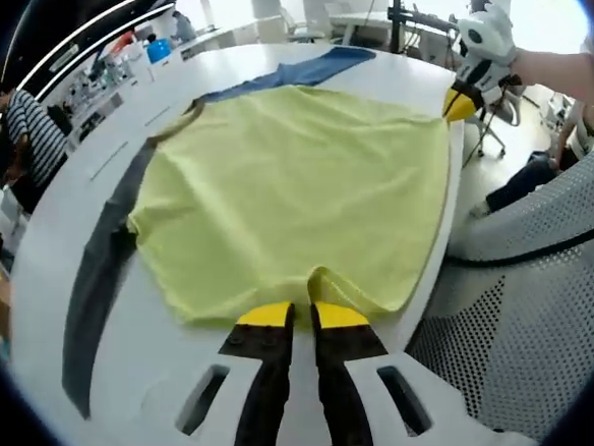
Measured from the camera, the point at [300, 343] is 0.136 metres away.
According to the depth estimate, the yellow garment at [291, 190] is 0.184 metres from the camera.
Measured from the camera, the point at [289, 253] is 0.155 metres away.
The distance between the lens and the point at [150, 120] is 0.368 metres.
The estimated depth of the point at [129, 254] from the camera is 0.181 metres.
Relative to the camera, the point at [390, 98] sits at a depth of 0.258 metres.
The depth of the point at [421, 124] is 0.213 metres.
